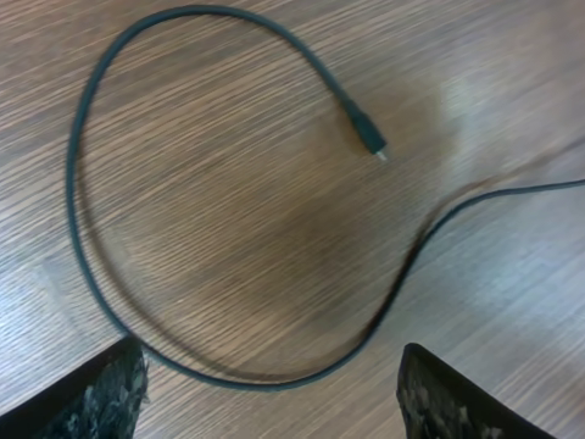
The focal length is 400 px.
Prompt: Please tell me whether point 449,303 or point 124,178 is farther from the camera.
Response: point 449,303

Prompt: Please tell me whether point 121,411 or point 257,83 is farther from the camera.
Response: point 257,83

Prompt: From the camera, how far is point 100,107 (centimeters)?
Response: 19.3 centimeters

